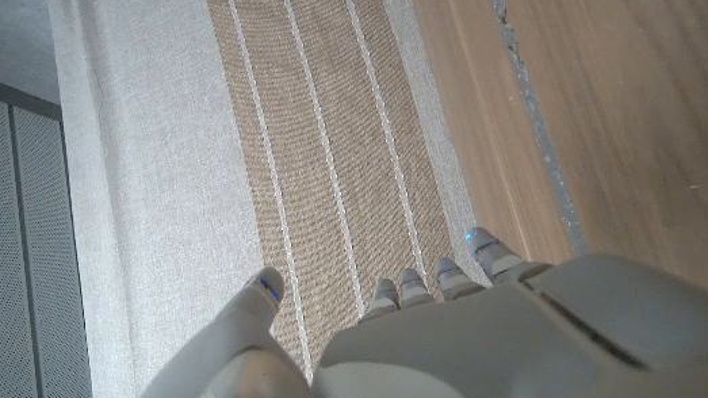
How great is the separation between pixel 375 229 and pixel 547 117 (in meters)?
0.307

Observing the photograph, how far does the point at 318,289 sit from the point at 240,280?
0.491 ft

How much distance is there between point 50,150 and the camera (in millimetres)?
1140

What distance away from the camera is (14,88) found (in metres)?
1.107

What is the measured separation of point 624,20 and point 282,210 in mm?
460

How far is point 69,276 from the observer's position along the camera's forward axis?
1.042 meters

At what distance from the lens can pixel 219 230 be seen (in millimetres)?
541

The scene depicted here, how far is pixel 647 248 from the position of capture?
6.23 inches

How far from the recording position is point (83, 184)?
0.612 metres

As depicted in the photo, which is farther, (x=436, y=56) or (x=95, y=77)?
(x=95, y=77)

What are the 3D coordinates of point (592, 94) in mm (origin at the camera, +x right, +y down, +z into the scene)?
(123, -49, 175)

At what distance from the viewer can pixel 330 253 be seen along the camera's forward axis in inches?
19.78

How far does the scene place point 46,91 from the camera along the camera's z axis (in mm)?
1166

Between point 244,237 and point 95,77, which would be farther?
point 95,77

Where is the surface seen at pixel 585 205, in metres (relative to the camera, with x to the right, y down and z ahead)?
(0.140, 0.005, 0.198)

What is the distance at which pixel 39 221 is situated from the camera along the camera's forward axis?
40.37 inches

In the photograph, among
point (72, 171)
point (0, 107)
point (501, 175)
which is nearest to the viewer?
point (501, 175)

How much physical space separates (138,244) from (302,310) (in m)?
0.368

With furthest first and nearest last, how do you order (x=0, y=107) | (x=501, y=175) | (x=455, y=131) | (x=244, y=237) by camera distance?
1. (x=0, y=107)
2. (x=244, y=237)
3. (x=455, y=131)
4. (x=501, y=175)

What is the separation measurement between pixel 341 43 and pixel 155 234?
48.8 cm

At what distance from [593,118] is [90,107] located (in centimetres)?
86.4

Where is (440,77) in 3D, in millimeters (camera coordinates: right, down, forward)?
(124, -162, 476)

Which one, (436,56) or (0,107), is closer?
(436,56)
